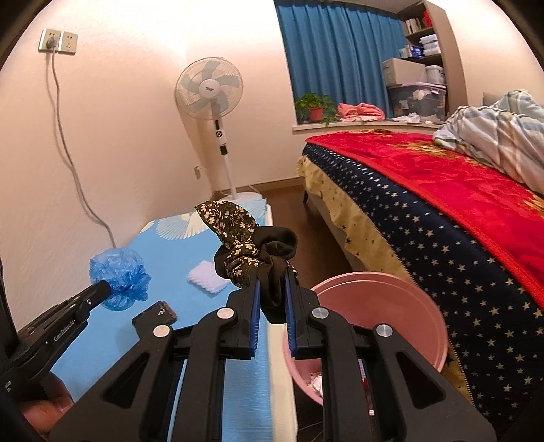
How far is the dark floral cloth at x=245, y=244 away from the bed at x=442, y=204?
12.2 inches

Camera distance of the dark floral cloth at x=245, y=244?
5.9 inches

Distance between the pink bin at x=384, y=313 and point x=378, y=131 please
44.8 inches

